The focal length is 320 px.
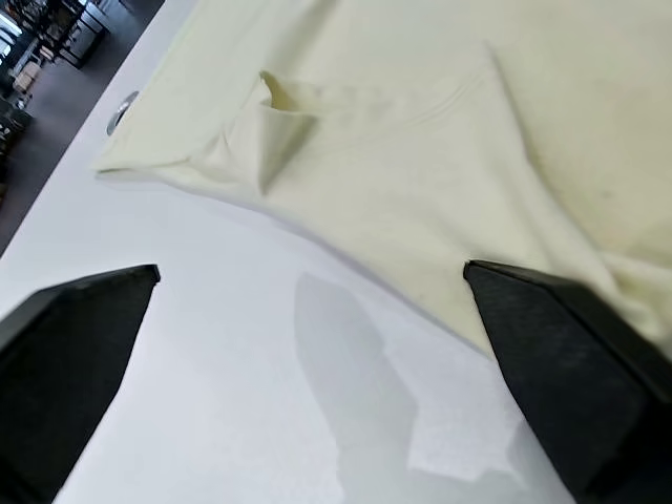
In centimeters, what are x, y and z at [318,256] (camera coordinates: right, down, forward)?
(-0.9, -0.5, 15.7)

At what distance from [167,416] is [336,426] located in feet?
0.320

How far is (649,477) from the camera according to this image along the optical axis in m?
0.044

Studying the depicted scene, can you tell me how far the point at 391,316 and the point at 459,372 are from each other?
1.25 inches

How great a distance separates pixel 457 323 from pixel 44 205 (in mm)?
462

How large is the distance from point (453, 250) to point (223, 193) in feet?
0.514

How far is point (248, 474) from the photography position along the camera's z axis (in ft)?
0.429

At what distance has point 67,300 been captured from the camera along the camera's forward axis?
2.56 inches

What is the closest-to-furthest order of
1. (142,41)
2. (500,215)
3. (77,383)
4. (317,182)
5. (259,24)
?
(77,383)
(500,215)
(317,182)
(259,24)
(142,41)

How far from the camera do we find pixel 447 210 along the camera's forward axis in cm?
10.4

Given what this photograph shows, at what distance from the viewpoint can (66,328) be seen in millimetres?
64

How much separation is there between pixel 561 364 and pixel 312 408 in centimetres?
9.4

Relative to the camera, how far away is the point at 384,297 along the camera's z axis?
13.2cm

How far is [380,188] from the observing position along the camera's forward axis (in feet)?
0.394

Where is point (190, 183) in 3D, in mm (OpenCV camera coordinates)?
(-104, -60, 227)

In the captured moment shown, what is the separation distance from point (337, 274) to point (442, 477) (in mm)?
85

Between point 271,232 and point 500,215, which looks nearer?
point 500,215

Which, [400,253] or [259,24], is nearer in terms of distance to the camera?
[400,253]

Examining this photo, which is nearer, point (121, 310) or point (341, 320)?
point (121, 310)

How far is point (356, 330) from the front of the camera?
132 mm

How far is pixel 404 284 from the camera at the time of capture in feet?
0.341

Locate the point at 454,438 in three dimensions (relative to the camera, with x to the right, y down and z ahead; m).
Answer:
(0.038, 0.055, 0.102)

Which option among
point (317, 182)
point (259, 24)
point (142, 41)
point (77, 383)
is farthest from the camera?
point (142, 41)
